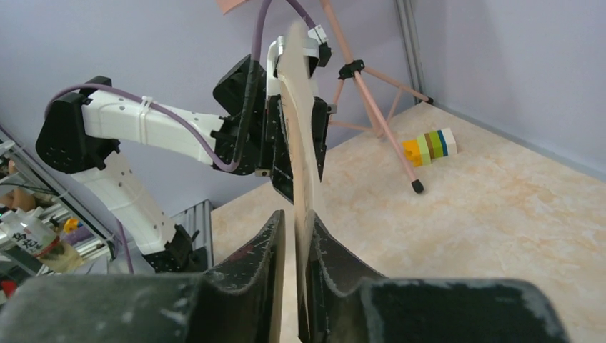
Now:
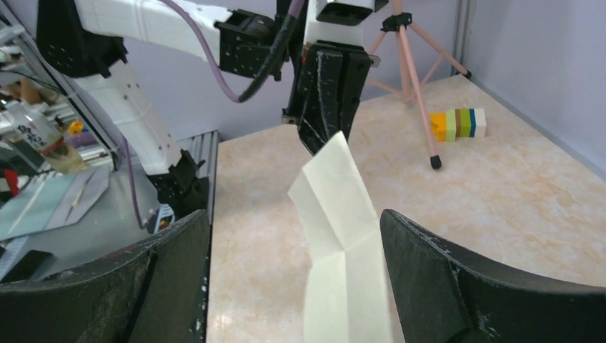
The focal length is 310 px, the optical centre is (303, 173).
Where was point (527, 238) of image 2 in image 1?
[520, 240]
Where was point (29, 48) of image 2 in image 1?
[20, 159]
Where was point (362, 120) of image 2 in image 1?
[342, 161]
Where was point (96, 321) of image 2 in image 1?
on the gripper
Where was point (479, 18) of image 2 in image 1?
[425, 51]
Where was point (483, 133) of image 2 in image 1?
[455, 150]
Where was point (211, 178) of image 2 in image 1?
[208, 246]
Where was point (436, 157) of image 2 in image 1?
[417, 181]
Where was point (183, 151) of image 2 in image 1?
[177, 226]
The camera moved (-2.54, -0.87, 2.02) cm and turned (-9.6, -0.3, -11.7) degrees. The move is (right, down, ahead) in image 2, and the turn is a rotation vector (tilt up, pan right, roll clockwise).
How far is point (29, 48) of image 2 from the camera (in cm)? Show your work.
Match in image 1: (20, 159)
Lens distortion: small
With the camera's turn undone = (20, 159) rotated by (9.6, 0.3, 11.7) degrees = (27, 47)
Disparity in x = 27 - 29 = -2 px, too small to triangulate
Depth ≈ 67.4 cm
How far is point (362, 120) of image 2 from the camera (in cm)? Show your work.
Match in image 1: (342, 161)
Lens distortion: small
With the camera's turn undone = (342, 161) rotated by (9.6, 0.3, 11.7) degrees = (351, 117)
Disparity in x = 351 - 362 = -11 px
Pixels from centre = 351 - 303 = 48 px
Depth = (focal length * move right - pixels from centre * move ahead) / disparity = (310 * (-2.54) - 48 * 2.02) / (-11) = (-787.4 - 96.96) / (-11) = -884.36 / (-11) = 80.4 cm
